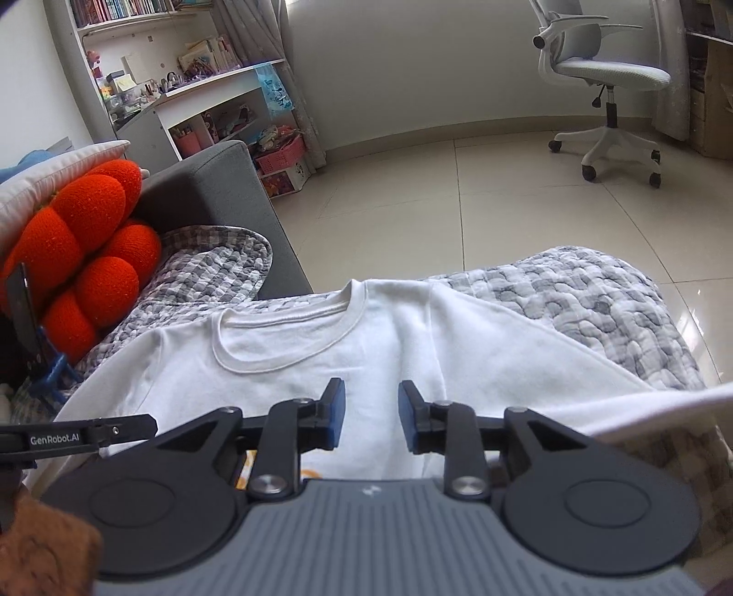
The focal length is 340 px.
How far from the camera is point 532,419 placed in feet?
0.27

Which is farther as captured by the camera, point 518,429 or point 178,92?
point 178,92

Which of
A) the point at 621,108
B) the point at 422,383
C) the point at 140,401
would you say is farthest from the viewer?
the point at 621,108

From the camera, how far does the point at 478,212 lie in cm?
109.6

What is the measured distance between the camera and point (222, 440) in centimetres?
7.4

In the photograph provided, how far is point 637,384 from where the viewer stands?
0.500 ft

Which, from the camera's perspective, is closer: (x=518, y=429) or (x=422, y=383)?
(x=518, y=429)

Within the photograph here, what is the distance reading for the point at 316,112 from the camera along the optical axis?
173.9 cm

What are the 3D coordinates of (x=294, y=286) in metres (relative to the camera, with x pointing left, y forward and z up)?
(0.167, 0.761, 0.040)

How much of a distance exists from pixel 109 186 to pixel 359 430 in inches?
20.25

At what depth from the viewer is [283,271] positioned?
713 mm

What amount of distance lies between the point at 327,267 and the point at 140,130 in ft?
2.74

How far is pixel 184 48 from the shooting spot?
125.6 cm

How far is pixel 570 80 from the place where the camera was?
0.90 metres

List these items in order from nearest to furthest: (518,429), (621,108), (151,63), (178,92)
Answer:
(518,429)
(178,92)
(151,63)
(621,108)

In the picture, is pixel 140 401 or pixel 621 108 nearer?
pixel 140 401

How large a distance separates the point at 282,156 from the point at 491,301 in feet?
5.42

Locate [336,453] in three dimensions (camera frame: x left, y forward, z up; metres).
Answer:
(0.019, 0.182, -0.086)

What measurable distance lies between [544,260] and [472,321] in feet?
0.42

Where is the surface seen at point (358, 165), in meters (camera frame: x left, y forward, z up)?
(0.053, 1.778, 0.767)

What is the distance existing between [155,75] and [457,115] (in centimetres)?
161.7

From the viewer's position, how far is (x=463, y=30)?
1.27 meters

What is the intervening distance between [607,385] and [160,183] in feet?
2.23
